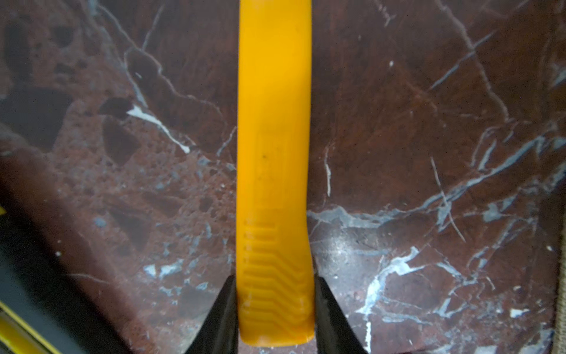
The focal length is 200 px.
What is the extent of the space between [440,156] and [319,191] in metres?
0.05

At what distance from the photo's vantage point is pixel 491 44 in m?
0.08

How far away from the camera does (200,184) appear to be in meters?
0.09

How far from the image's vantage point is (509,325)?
106mm

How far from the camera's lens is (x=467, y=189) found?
3.49 inches

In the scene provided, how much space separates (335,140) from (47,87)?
115 mm

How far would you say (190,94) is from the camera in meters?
0.08

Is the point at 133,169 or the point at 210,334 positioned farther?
the point at 133,169

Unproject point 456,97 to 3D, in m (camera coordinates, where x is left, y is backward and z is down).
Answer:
(-0.071, -0.080, -0.030)

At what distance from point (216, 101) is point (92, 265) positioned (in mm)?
94

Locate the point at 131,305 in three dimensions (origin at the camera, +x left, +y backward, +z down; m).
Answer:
(0.076, -0.099, 0.061)

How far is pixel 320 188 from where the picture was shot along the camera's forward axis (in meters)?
0.09

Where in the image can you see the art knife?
(274, 183)

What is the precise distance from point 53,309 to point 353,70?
15.7 centimetres

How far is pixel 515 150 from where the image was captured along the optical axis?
3.35 inches

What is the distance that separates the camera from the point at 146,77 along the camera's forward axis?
76mm

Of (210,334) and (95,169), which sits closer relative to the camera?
(210,334)
